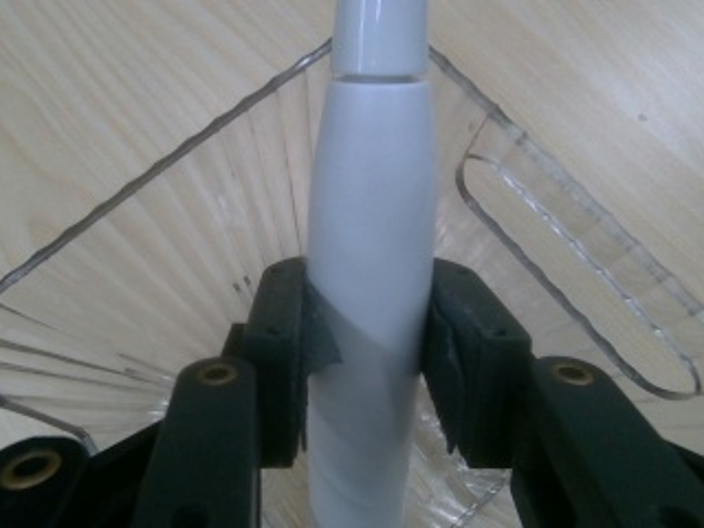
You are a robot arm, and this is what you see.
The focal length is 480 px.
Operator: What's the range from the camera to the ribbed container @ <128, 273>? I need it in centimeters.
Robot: 18.6
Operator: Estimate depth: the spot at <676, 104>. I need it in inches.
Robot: 8.8
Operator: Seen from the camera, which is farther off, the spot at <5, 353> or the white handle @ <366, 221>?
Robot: spot at <5, 353>
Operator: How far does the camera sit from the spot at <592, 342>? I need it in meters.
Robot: 0.189
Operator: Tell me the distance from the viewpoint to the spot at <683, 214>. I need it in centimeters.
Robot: 20.7
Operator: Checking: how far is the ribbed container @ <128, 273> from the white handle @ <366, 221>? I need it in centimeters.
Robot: 14.0
